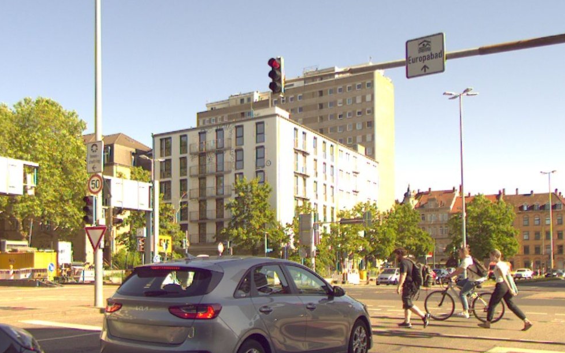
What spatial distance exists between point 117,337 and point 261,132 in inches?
2459

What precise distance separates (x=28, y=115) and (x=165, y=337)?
2501 inches

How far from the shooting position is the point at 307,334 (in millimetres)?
6644

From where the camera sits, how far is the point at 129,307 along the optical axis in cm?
559

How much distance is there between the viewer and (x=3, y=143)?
61208mm

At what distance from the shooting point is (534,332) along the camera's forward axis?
11468 mm

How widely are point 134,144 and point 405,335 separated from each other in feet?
232

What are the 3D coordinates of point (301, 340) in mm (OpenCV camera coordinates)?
(218, 1829, 6590)

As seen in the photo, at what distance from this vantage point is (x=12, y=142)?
63.3 meters

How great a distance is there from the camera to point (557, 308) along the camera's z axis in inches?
680

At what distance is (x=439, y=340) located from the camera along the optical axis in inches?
400

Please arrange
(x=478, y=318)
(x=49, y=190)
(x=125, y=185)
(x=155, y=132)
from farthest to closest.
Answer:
(x=155, y=132) > (x=49, y=190) > (x=125, y=185) > (x=478, y=318)

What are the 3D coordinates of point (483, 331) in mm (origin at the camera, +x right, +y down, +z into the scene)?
(3859, 2912, 11479)

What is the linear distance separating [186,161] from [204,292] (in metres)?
67.9

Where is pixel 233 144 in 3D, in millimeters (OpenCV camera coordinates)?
(-6081, -3726, 69510)

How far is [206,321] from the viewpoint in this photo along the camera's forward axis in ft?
17.3

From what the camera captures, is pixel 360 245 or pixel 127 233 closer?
pixel 127 233

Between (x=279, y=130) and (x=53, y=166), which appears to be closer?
(x=53, y=166)

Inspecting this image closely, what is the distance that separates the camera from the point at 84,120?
67.9 m

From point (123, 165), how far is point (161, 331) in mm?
71313

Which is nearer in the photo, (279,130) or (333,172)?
(279,130)

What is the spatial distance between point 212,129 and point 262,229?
17344 mm

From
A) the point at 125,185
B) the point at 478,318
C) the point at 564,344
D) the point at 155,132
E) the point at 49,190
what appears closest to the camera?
the point at 564,344
